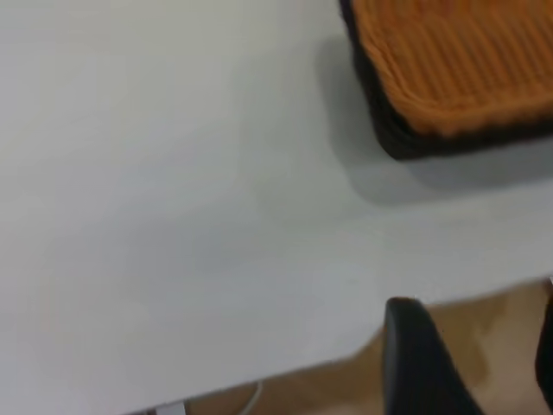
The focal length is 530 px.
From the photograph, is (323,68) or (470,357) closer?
(323,68)

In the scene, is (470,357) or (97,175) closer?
(97,175)

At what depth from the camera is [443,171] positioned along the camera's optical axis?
1.722 feet

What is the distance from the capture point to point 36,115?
53.5cm

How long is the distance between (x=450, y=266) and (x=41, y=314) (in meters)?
0.37

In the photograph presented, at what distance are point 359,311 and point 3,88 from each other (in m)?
0.42

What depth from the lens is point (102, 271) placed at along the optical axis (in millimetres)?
479

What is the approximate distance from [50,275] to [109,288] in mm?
54

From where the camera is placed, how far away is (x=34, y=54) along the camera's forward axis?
1.845 feet

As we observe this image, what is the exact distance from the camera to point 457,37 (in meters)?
0.52

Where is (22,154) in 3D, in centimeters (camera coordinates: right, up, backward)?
(-25.2, 5.8, -51.9)

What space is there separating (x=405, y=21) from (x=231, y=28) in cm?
18.6

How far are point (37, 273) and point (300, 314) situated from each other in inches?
9.33

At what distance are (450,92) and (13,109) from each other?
43.0 cm

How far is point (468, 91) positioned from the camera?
0.50 meters

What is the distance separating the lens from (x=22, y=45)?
566 millimetres

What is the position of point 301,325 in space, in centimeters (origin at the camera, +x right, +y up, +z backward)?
(1.6, -9.8, -46.5)

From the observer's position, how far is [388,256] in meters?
0.49

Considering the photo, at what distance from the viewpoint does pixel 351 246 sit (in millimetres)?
494

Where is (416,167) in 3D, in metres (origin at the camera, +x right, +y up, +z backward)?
(0.133, 0.046, -0.526)
